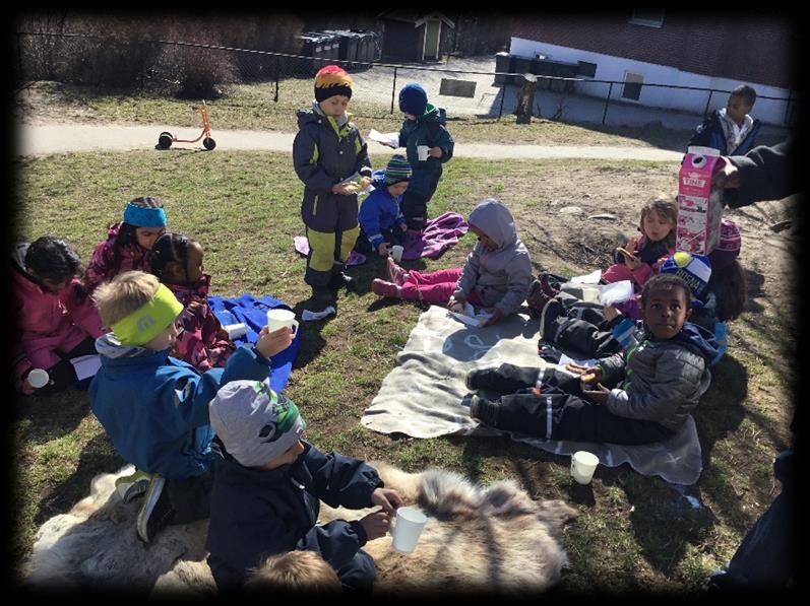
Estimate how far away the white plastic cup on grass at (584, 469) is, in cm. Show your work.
Edge pixels: (584, 450), (584, 485)
Real size ≈ 21.2 cm
Size in pixels = 485 − 450 = 35 px
Focal length ≈ 640 px
Depth = focal length × real size ÷ size in pixels = 640 × 21.2 ÷ 35 = 387.7 cm
